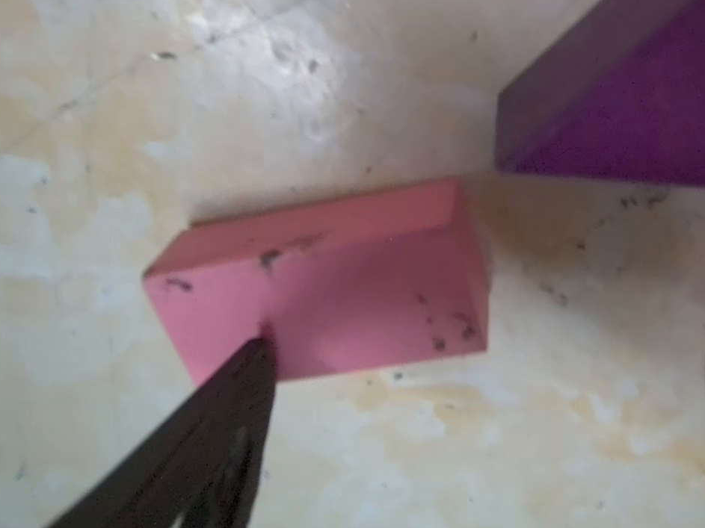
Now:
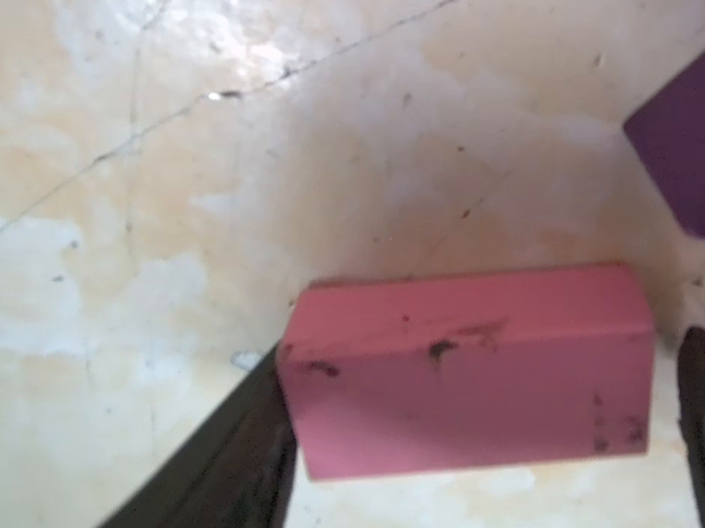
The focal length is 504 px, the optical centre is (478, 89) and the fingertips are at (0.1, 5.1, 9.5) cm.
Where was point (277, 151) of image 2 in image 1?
[207, 106]
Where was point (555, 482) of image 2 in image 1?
[465, 431]
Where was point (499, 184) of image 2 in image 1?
[395, 143]
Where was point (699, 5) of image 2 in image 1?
out of view
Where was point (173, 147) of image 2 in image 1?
[122, 99]
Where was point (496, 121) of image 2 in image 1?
[390, 87]
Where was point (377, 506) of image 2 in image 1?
[302, 441]
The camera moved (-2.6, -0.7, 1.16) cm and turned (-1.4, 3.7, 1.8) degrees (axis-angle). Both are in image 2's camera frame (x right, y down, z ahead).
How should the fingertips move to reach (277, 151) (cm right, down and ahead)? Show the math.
Match in image 1: (207, 106)
Lens distortion: small
With the camera's turn undone = (207, 106) rotated by (1.4, -3.7, -1.8) degrees = (164, 103)
Shift in x = 164 - 277 = -113 px
Pixels from centre = 164 - 478 = -314 px
Depth = (focal length × move right - pixels from centre × move ahead) / shift = (504 × (-2.6) - (-314) × 1.16) / (-113) = (-1310.4 - (-364.24)) / (-113) = -946.16 / (-113) = 8.4 cm
Right of the camera = (x - centre x) × depth / focal length = (277 - 478) × 8.4 / 504 = -3.4 cm
Down from the camera = (y - centre y) × depth / focal length = (151 - 89) × 8.4 / 504 = 1.0 cm
Offset = (right, down, depth) - fingertips = (-3.4, 1.0, 8.4) - (0.1, 5.1, 9.5) = (-3.5, -4.1, -1.1) cm
Would closing now pinch that exact spot? no
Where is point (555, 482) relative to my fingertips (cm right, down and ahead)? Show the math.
Match in image 1: (465, 431)
Lens distortion: small
With the camera's turn undone = (465, 431) rotated by (1.4, -3.7, -1.8) degrees = (443, 415)
Shift in x = 443 - 555 = -112 px
Pixels from centre = 443 - 478 = -35 px
Depth = (focal length × move right - pixels from centre × move ahead) / shift = (504 × (-2.6) - (-35) × 1.16) / (-112) = (-1310.4 - (-40.6)) / (-112) = -1269.8 / (-112) = 11.3 cm
Right of the camera ≈ 1.7 cm
Down from the camera ≈ 8.3 cm
Offset = (right, down, depth) - fingertips = (1.7, 8.3, 11.3) - (0.1, 5.1, 9.5) = (1.6, 3.2, 1.8) cm
Would closing now pinch that exact spot? no
